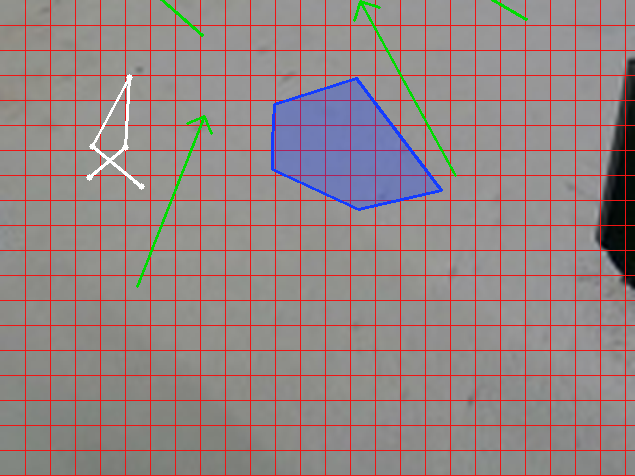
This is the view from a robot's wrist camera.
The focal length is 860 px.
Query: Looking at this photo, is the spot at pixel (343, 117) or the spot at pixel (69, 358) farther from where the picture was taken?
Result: the spot at pixel (343, 117)
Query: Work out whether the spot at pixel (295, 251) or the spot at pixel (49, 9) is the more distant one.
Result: the spot at pixel (49, 9)
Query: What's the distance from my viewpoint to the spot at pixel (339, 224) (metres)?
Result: about 0.214m
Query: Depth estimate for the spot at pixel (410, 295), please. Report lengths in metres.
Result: about 0.201m
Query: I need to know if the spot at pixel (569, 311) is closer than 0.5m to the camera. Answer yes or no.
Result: yes
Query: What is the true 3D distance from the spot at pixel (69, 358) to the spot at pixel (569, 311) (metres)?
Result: about 0.111m
